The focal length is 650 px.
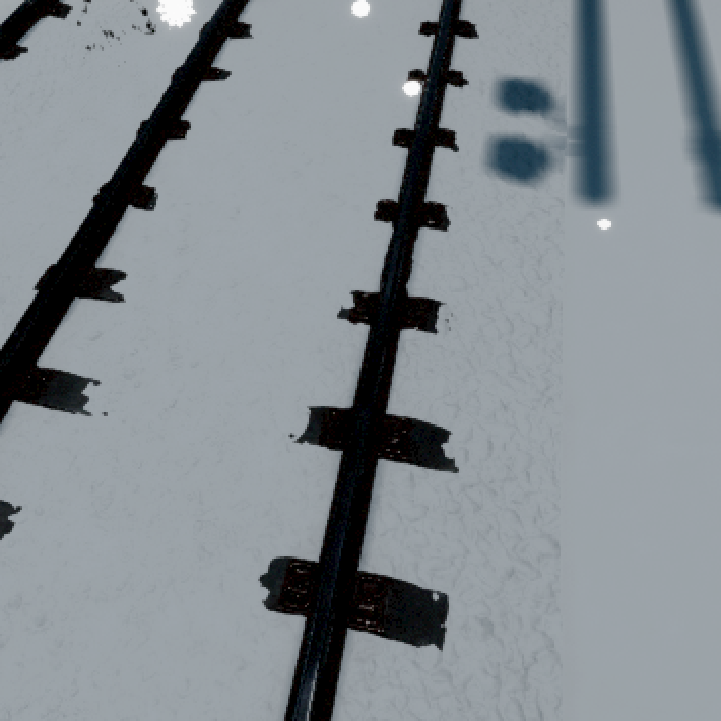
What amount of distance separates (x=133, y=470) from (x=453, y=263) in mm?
2254

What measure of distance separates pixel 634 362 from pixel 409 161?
190 centimetres

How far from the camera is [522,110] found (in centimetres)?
508

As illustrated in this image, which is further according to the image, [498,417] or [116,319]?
[116,319]

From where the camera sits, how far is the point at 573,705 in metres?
2.78

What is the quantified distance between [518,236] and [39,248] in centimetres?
325

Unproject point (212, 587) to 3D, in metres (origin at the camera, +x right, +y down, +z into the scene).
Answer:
(-0.68, 1.02, 2.90)

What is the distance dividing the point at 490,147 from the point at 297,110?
1.58 metres

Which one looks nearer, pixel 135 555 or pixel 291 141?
pixel 135 555

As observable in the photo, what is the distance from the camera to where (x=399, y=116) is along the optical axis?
5018 mm

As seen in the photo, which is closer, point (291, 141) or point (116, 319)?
point (116, 319)

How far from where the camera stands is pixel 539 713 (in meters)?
2.71

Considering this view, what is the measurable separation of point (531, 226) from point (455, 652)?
8.86ft

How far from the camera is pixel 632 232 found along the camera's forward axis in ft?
14.4

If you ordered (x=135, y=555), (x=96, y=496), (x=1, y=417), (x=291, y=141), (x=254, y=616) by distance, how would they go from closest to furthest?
(x=254, y=616)
(x=135, y=555)
(x=96, y=496)
(x=1, y=417)
(x=291, y=141)

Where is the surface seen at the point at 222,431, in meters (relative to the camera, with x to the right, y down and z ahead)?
(-0.74, 0.37, 3.38)

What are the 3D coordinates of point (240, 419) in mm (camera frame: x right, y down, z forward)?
(-655, 311, 3442)

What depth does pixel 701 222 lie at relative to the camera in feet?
14.5

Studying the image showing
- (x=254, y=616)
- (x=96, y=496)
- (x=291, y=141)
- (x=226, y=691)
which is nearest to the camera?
(x=226, y=691)

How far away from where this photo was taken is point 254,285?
4.03 metres

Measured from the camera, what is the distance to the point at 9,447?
3.37 m

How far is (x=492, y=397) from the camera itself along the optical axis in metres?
3.54

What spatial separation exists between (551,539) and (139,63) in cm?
539
